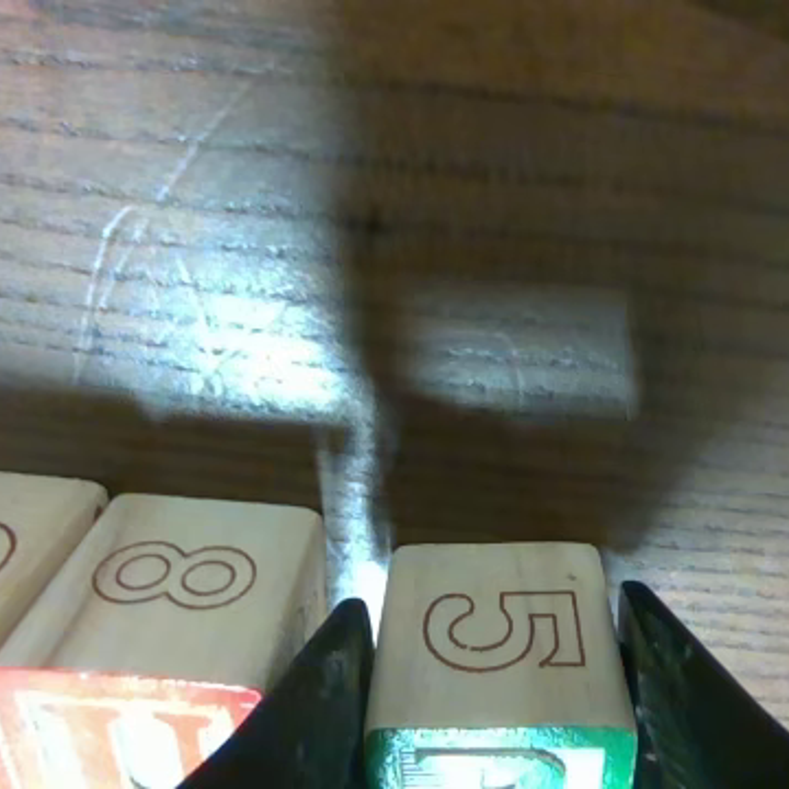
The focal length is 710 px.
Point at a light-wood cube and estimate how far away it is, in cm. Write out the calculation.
Location: (500, 700)
Edge pixels: (375, 666), (621, 666)
Size in the image = 621 - 375 = 246 px
True size ≈ 2.9 cm
Depth = focal length * true size / size in the image = 710 * 2.9 / 246 = 8.4 cm
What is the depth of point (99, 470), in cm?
9.8
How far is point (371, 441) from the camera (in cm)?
9.5
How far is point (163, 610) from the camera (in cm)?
8.2
